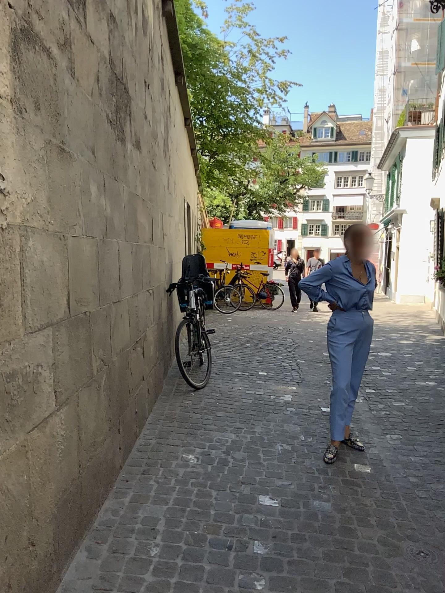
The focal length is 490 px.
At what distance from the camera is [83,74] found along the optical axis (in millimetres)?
2316

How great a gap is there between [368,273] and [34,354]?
8.07 feet

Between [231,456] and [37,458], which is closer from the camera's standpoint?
[37,458]

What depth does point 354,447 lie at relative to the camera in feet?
11.4

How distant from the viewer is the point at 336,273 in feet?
11.1

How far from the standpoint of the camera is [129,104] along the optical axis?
11.0ft

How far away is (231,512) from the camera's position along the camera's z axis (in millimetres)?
2508

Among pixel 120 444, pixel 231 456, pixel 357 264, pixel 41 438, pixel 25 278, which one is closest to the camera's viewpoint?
pixel 25 278

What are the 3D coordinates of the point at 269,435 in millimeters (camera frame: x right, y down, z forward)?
(332, 1028, 3605)

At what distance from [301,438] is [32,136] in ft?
9.11

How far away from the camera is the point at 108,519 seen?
238cm

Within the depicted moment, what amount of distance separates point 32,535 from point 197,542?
2.70 feet

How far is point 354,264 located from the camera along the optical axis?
343 cm

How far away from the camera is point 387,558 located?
2.21 metres

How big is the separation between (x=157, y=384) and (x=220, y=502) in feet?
6.83

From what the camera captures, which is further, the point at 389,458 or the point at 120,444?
the point at 389,458

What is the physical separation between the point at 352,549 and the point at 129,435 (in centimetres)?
156

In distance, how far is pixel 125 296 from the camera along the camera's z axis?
10.2 ft

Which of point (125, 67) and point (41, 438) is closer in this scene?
point (41, 438)

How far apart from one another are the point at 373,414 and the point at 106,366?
8.54 ft

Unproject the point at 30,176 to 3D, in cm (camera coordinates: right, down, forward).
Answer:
(-65, -40, 165)

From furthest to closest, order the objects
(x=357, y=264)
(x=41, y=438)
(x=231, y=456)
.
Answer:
(x=357, y=264)
(x=231, y=456)
(x=41, y=438)

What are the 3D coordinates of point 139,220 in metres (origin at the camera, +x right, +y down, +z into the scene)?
(-0.62, -0.55, 3.64)
